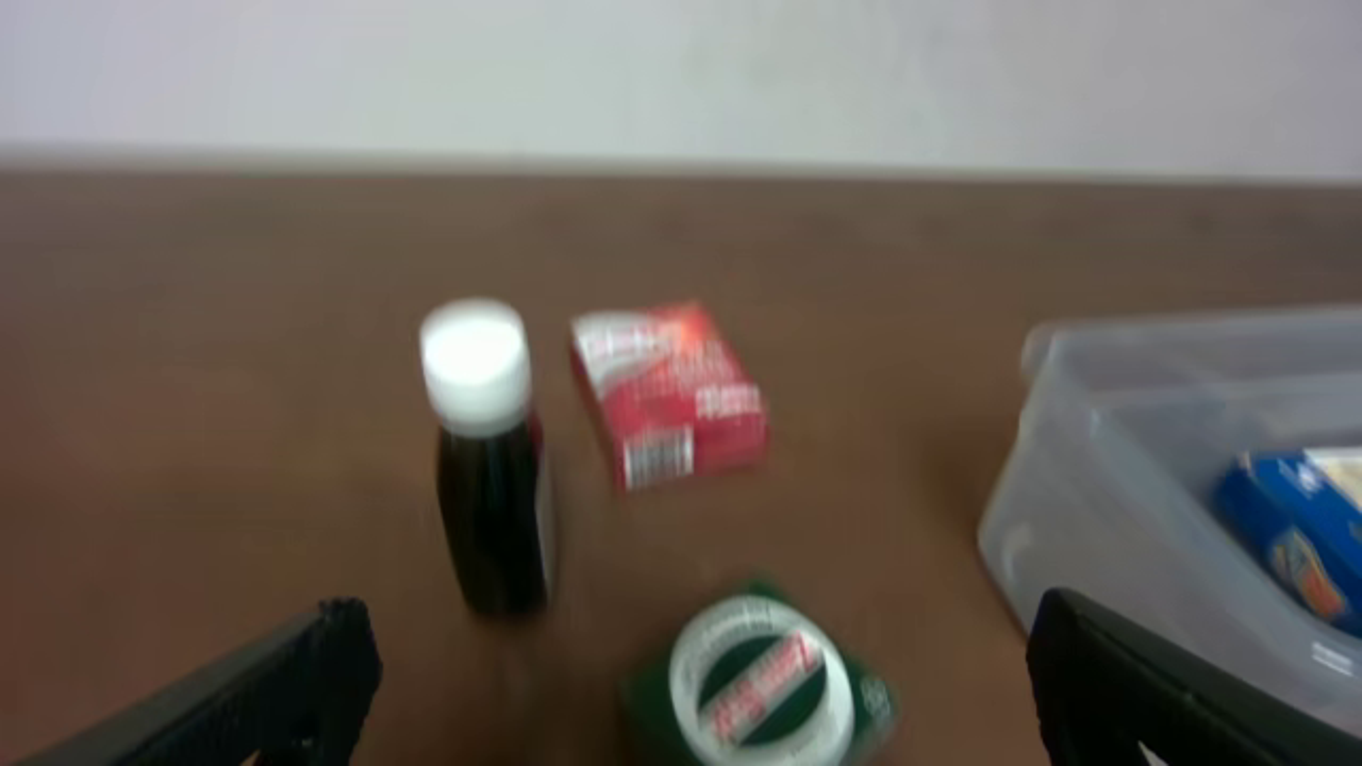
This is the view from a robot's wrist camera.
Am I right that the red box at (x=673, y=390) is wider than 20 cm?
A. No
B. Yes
A
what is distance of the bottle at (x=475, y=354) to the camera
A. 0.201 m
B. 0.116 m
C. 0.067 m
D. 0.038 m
A
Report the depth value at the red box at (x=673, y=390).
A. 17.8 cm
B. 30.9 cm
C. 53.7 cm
B
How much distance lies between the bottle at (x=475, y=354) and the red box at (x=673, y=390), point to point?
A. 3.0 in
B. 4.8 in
B
